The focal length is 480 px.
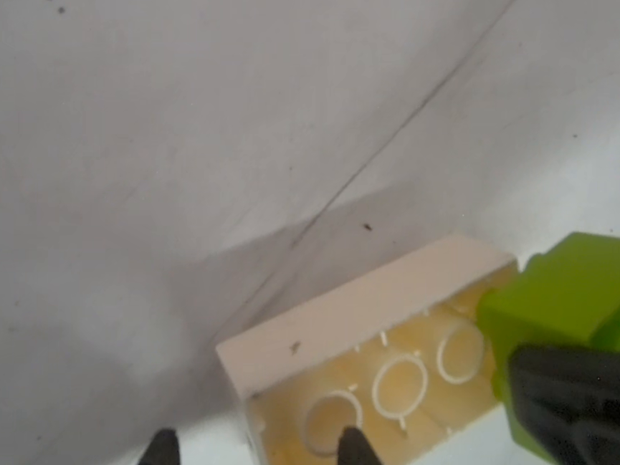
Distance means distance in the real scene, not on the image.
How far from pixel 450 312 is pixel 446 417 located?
2.1cm

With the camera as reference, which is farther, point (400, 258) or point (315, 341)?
point (400, 258)

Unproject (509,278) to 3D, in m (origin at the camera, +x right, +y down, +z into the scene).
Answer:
(0.041, 0.008, 0.107)

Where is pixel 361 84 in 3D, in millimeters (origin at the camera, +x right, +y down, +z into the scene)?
(11, -31, 107)

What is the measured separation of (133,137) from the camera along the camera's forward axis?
0.089 meters

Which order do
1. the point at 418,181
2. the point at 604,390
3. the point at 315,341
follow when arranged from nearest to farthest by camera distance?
the point at 604,390
the point at 315,341
the point at 418,181

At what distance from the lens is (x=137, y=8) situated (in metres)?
0.084

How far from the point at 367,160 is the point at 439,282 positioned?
3.0 cm

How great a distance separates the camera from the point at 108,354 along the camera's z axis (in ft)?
0.321

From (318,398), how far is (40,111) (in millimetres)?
71

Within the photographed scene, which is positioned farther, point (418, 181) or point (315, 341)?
point (418, 181)

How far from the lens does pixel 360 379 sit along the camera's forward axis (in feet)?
0.316

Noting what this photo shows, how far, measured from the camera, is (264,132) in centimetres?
10.0

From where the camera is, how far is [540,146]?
133mm

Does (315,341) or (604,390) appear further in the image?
(315,341)

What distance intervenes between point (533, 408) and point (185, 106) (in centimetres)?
8.1

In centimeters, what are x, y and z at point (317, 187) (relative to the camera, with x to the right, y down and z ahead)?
(0.1, -1.0, 10.9)

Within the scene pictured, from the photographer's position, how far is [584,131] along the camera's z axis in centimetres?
13.9

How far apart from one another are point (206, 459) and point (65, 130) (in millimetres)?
75

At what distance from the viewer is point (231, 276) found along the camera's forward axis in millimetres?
105

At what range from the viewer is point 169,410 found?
10.7 cm

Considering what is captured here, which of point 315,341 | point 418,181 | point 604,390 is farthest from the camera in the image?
point 418,181

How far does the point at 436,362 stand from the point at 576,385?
0.027 meters
